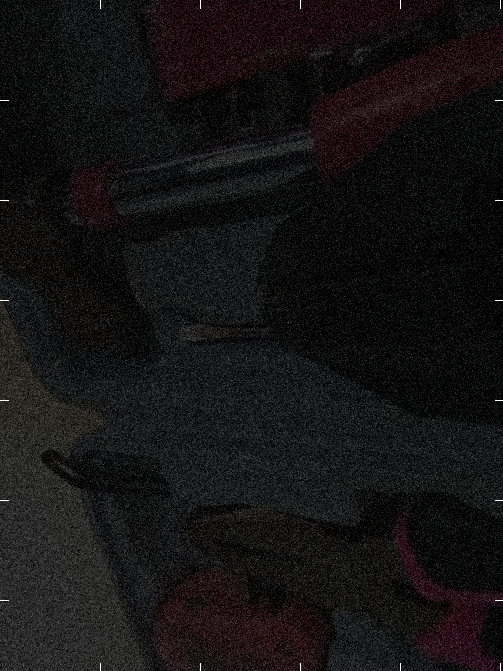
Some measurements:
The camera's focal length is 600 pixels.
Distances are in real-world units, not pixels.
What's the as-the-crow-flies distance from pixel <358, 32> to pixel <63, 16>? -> Roughly 5.4 centimeters.
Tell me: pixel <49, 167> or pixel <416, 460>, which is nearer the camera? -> Pixel <416, 460>.
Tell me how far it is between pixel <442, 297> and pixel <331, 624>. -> Roughly 10.6 centimeters.
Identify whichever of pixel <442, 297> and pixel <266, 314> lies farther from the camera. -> Pixel <266, 314>.
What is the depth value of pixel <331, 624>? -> Roughly 13.9 centimeters.
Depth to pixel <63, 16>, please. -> Roughly 10.5 centimeters.
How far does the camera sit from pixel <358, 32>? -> Roughly 8.3 centimeters.
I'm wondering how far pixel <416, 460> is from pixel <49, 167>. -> Roughly 8.8 centimeters.
